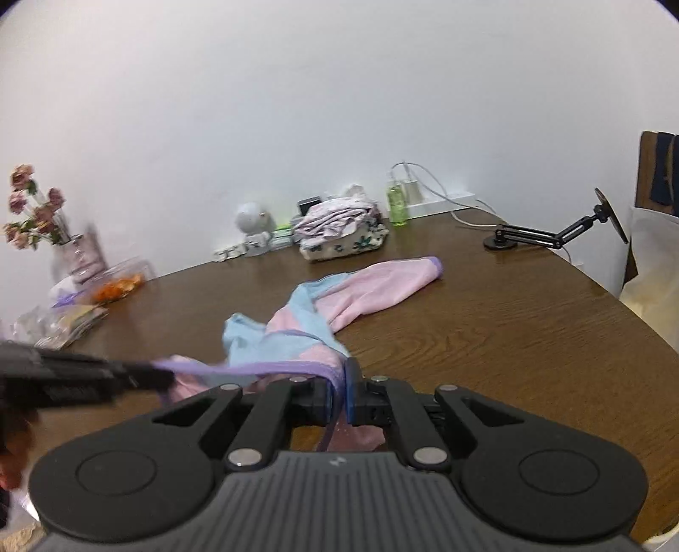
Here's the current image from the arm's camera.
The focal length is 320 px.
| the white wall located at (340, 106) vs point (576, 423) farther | The white wall located at (340, 106). |
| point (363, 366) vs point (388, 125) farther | Point (388, 125). |
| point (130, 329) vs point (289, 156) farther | Point (289, 156). |
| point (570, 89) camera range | 57.2 centimeters. |
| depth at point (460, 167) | 72.0 centimeters. |
